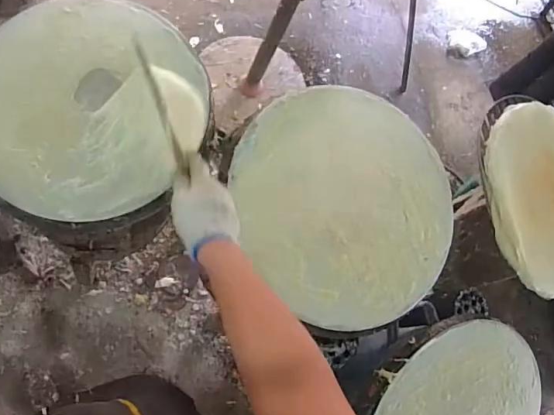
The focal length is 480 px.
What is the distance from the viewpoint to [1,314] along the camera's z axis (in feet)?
4.066

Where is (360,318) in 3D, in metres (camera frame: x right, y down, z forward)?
(0.131, 0.169, 0.705)

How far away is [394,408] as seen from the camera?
2.291ft

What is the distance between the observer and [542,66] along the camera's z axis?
1639 mm

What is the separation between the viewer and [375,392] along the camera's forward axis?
718 mm

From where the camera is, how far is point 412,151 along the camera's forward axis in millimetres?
800

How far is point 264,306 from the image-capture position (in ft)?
1.588

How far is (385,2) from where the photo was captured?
2.050m

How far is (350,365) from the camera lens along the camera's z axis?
842 mm

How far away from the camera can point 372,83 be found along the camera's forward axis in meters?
1.890

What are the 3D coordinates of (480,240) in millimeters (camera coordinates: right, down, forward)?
(462, 91, 1005)
